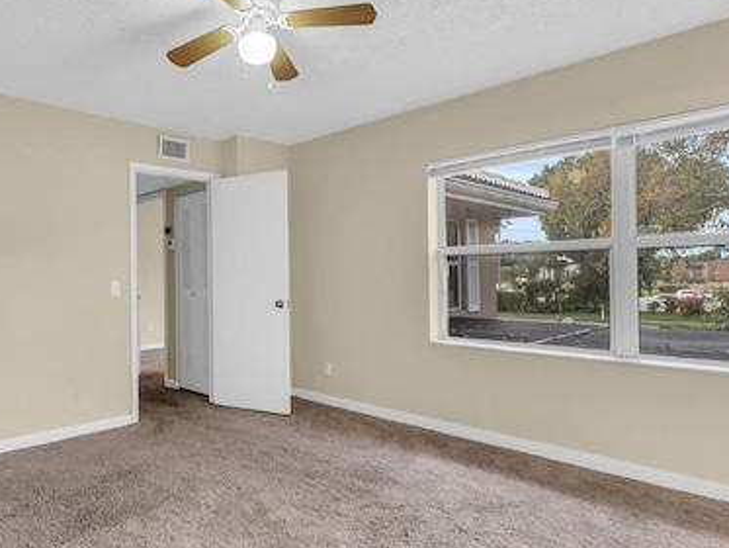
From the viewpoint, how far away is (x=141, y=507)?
2554 millimetres

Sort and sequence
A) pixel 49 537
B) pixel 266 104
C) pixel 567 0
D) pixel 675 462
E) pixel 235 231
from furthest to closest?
pixel 235 231 → pixel 266 104 → pixel 675 462 → pixel 567 0 → pixel 49 537

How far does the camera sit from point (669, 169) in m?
3.30

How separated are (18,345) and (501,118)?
3768 mm

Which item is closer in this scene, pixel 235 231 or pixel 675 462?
pixel 675 462

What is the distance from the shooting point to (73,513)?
2.44 metres

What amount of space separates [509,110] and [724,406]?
2.13 metres

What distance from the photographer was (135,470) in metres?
3.03

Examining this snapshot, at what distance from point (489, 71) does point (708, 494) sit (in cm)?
270

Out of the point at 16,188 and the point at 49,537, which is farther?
the point at 16,188

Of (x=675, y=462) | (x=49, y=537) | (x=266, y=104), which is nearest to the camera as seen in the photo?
(x=49, y=537)

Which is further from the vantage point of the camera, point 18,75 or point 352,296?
point 352,296

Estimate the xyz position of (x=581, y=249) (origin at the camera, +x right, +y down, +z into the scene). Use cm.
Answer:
(134, -16, 357)

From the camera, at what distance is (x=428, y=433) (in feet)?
13.2

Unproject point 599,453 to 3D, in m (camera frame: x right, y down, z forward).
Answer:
(1.37, 1.08, 3.43)

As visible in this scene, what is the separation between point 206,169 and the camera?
4.60m

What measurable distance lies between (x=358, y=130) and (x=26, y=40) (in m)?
2.71

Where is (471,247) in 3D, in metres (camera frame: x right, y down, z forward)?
(0.77, -0.21, 4.08)

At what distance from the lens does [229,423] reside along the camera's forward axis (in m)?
4.06

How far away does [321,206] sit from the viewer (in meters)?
4.84

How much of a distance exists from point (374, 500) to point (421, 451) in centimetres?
86

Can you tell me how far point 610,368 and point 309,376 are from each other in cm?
256

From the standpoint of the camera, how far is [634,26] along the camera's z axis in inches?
118
